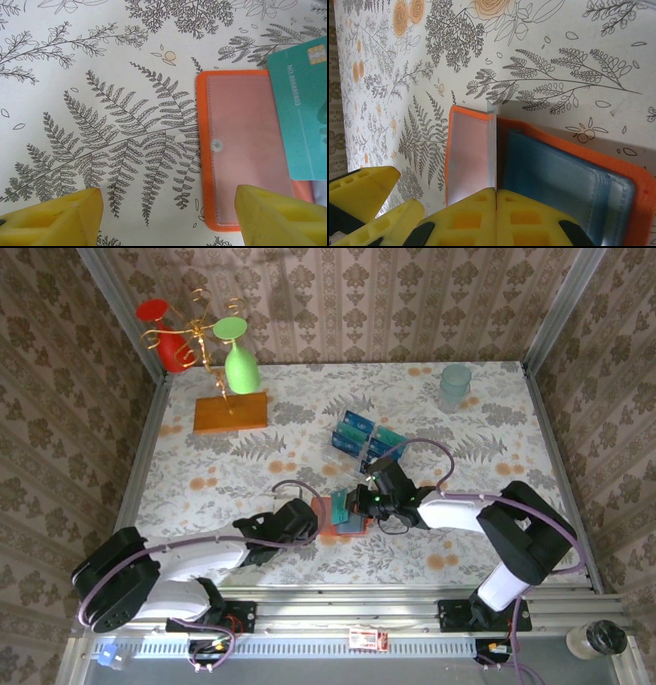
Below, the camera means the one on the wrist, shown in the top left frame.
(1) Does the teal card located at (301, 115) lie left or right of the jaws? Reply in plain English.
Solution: The answer is right.
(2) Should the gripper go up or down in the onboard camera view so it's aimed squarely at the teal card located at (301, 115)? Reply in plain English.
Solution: Go up to aim at the teal card located at (301, 115).
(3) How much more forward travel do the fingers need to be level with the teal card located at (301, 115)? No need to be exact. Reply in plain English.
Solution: Something like 4 centimeters.
